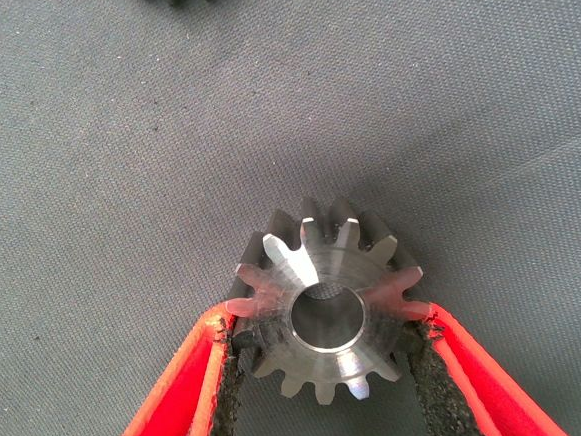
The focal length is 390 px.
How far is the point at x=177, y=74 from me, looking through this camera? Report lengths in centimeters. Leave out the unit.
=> 9.3
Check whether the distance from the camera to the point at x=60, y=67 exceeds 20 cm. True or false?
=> False
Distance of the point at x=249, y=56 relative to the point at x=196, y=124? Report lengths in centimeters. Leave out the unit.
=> 2.1
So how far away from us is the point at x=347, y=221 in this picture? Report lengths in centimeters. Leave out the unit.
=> 8.1
